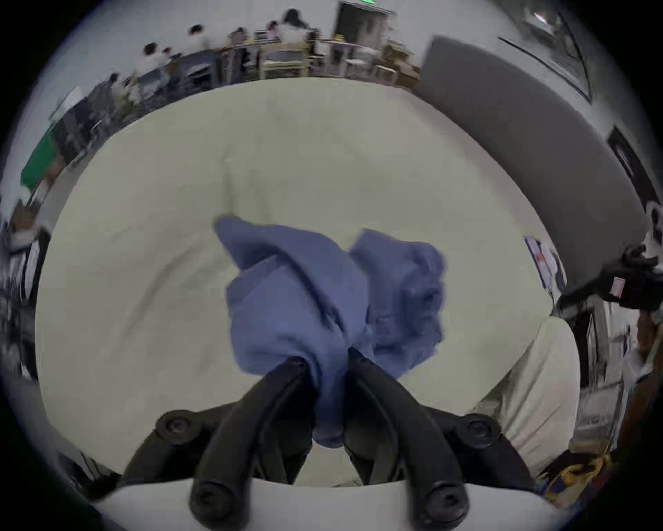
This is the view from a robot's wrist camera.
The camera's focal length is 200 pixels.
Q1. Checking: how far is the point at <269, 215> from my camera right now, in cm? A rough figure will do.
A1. 31 cm

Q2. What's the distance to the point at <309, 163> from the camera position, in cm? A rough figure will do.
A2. 38 cm

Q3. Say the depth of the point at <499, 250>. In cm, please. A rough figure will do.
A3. 35 cm

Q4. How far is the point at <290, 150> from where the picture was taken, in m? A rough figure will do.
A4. 0.40 m

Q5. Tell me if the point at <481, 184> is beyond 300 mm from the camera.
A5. yes

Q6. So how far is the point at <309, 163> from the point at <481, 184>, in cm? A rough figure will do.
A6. 53 cm

